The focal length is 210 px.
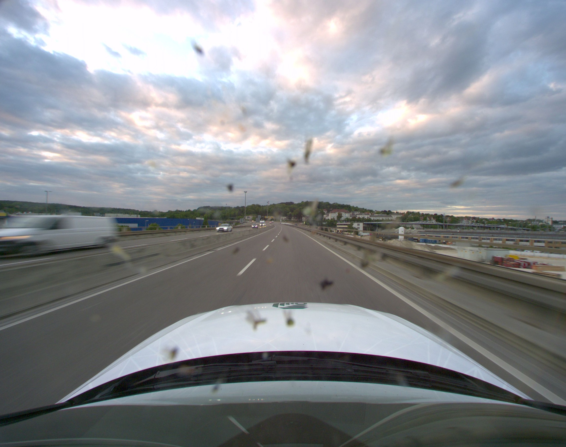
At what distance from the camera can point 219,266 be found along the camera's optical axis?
7.60 meters

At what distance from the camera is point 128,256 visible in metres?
7.30

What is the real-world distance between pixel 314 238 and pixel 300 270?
50.3 feet

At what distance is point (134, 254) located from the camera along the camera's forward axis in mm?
7639

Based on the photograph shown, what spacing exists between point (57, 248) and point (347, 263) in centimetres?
1343

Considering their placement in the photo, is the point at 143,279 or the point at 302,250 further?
the point at 302,250

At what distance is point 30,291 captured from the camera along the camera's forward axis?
4.48 metres

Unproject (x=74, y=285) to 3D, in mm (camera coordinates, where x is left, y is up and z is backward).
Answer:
(5144, -1505, -5128)

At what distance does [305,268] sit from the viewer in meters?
7.10

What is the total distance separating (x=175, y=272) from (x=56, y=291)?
2.65 m

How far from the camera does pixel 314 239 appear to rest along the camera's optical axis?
2013 centimetres

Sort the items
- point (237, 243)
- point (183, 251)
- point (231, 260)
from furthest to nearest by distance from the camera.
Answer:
point (237, 243) → point (183, 251) → point (231, 260)

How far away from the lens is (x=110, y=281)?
572 cm

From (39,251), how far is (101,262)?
7.04m

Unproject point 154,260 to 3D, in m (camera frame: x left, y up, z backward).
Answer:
(5.36, -1.51, -8.56)

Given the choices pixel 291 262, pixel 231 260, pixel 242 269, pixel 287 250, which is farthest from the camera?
pixel 287 250

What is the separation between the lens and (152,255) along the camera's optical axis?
8.57 m

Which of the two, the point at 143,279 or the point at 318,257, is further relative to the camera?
the point at 318,257

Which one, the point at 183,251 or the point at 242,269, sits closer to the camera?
the point at 242,269

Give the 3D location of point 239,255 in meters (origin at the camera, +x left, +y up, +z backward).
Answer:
(2.34, -1.61, -10.36)

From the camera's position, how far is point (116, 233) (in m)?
13.6

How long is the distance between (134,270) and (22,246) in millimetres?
7495

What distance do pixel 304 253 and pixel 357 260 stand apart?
9.69ft
